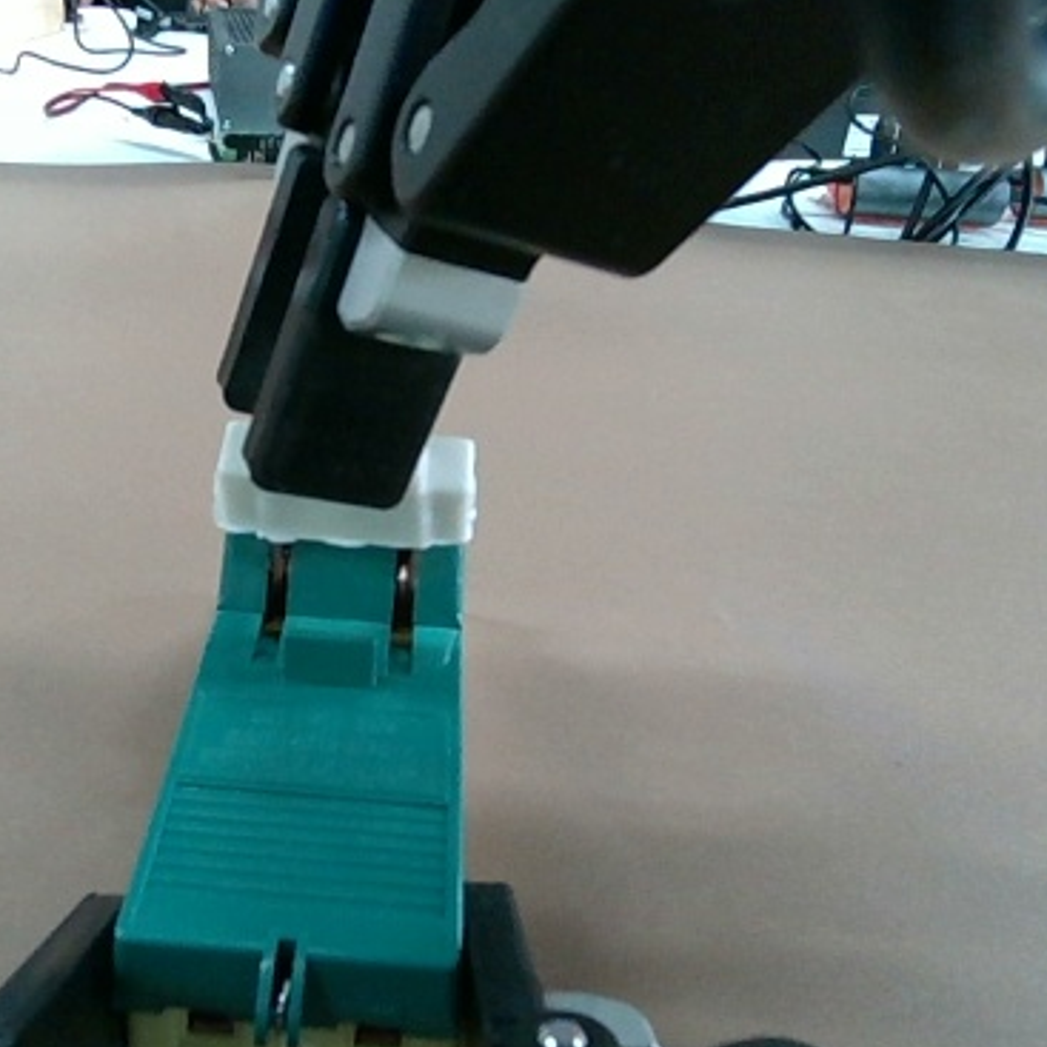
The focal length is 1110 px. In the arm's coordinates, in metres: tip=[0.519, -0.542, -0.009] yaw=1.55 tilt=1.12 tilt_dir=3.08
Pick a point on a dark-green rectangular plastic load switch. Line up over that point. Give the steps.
Dark-green rectangular plastic load switch: pixel (312, 817)
Spot straight below the gripper: (293, 946)
Error right in the image ≈ 0.002 m
Error up in the image ≈ -0.002 m
Image right, in the arm's axes = (cos(yaw), sin(yaw)) = (cos(1.55), sin(1.55)) = (0.021, 1.000)
Image up, in the arm's axes = (-sin(yaw), cos(yaw)) = (-1.000, 0.021)
Move = error right * image right + error up * image up = 0.002 * (0.021, 1.000) + (-0.002) * (-1.000, 0.021) = (0.002, 0.002) m
New position = tip + move = (0.519, -0.542) + (0.002, 0.002) = (0.521, -0.540) m
Distance to move = sqrt(0.002^2 + 0.002^2) = 0.003 m
Lined up before the move (within 0.02 m)? 0.003 < 0.02, so yes
